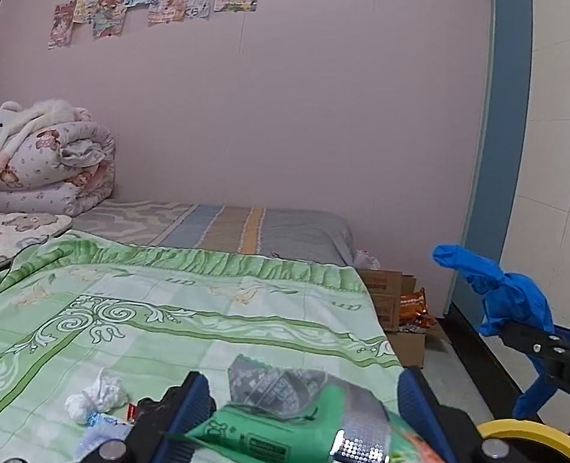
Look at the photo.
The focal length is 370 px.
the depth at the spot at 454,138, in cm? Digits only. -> 162.6
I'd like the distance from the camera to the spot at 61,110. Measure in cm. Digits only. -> 136.7
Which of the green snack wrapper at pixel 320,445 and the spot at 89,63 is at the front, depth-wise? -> green snack wrapper at pixel 320,445
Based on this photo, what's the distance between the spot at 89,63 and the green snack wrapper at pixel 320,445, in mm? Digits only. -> 2167
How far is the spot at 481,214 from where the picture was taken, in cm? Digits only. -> 155.4
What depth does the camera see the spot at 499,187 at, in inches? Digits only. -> 55.0
